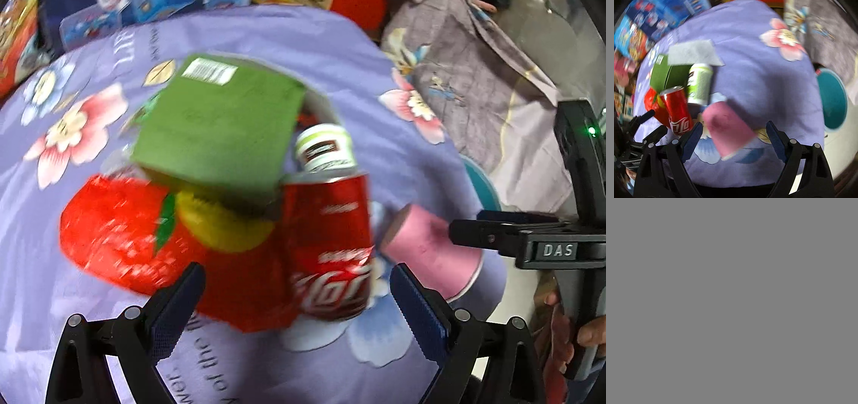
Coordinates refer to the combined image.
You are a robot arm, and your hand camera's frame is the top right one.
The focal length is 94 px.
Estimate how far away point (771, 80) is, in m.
0.185
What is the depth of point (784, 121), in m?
0.159
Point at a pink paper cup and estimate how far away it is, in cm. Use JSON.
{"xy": [727, 128], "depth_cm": 13.2}
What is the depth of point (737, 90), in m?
0.199
